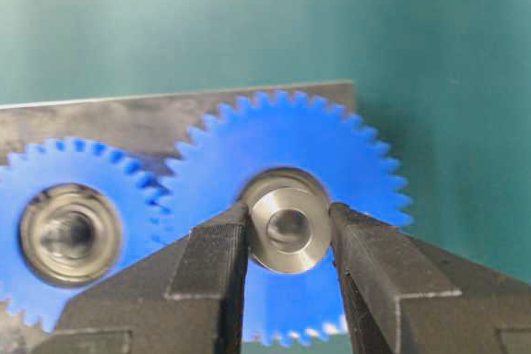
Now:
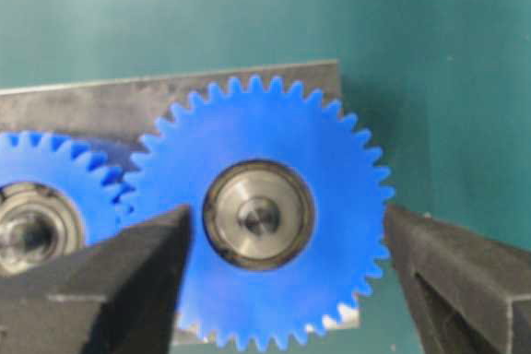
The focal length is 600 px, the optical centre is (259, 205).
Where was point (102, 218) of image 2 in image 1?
[140, 218]
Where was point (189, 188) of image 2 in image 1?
[221, 192]
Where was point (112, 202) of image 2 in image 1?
[150, 204]
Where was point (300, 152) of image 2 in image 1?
[324, 161]
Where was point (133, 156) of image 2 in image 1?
[169, 162]
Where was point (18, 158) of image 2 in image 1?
[64, 161]
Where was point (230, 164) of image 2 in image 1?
[259, 171]
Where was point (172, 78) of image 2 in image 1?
[199, 94]
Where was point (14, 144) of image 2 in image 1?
[60, 148]
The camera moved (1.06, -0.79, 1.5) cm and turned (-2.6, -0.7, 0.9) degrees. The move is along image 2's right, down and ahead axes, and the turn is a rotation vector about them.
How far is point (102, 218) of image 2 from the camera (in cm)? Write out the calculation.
In image 1: (140, 218)
Lens distortion: small
Without the rotation = (140, 218) rotated by (2.6, 0.7, -0.9) degrees = (148, 193)
Parallax in x = 148 - 102 = 46 px
Pixels from centre = 148 - 259 = -111 px
Depth = (focal length * move right - pixels from centre * move ahead) / parallax = (600 * 1.06 - (-111) * 1.5) / 46 = (636 - (-166.5)) / 46 = 802.5 / 46 = 17.4 cm
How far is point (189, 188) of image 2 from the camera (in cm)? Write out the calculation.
In image 1: (221, 192)
Lens distortion: small
Without the rotation = (221, 192) rotated by (2.6, 0.7, -0.9) degrees = (228, 165)
Parallax in x = 228 - 189 = 39 px
Pixels from centre = 228 - 259 = -31 px
Depth = (focal length * move right - pixels from centre * move ahead) / parallax = (600 * 1.06 - (-31) * 1.5) / 39 = (636 - (-46.5)) / 39 = 682.5 / 39 = 17.5 cm
